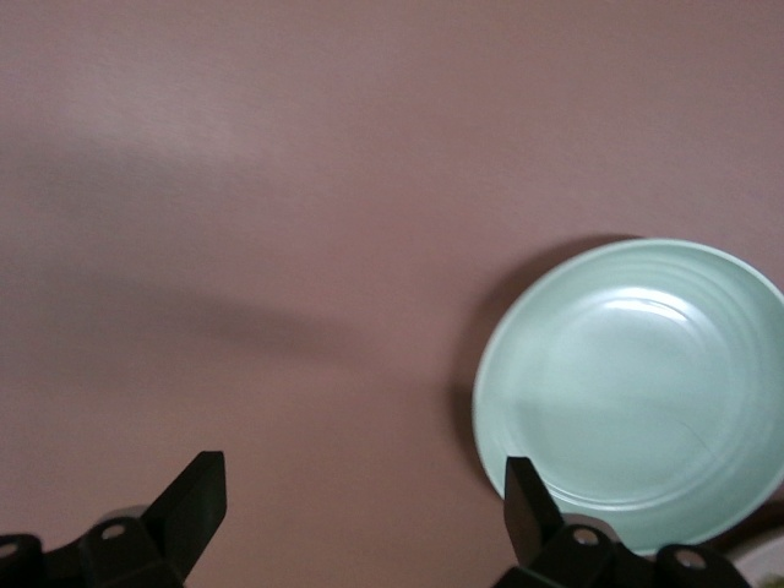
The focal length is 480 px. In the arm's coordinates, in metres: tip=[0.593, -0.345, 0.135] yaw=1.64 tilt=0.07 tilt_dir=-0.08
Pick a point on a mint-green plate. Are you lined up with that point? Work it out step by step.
Mint-green plate: pixel (632, 370)
Going straight down, the gripper lands at: (382, 362)
Error right in the picture ≈ 0.156 m
Error up in the picture ≈ -0.006 m
Picture right, in the arm's axes = (cos(yaw), sin(yaw)) = (cos(1.64), sin(1.64)) = (-0.069, 0.998)
Picture up, in the arm's axes = (-sin(yaw), cos(yaw)) = (-0.998, -0.069)
Move = error right * picture right + error up * picture up = 0.156 * (-0.069, 0.998) + (-0.006) * (-0.998, -0.069) = (-0.005, 0.156) m
New position = tip + move = (0.593, -0.345) + (-0.005, 0.156) = (0.588, -0.189) m
Length of the move = sqrt((-0.005)^2 + 0.156^2) = 0.156 m
Lined up (within 0.02 m)? 0.156 >= 0.02, so no
